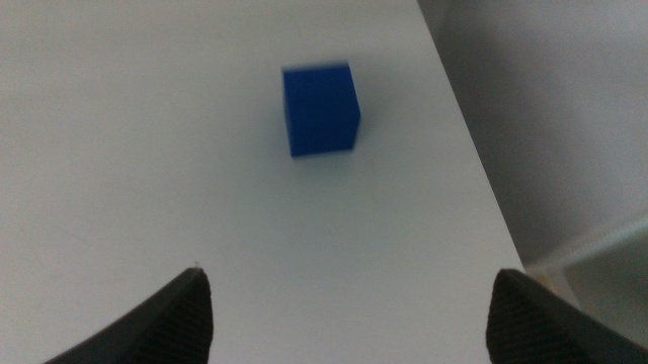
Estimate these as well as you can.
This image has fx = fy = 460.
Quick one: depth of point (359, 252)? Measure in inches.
12.8 inches

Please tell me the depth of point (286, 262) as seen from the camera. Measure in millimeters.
319 millimeters

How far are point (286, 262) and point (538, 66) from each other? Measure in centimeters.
33.9 centimeters

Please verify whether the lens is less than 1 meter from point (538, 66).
yep

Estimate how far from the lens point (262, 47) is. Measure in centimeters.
40.2 centimeters

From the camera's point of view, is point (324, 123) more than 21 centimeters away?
yep

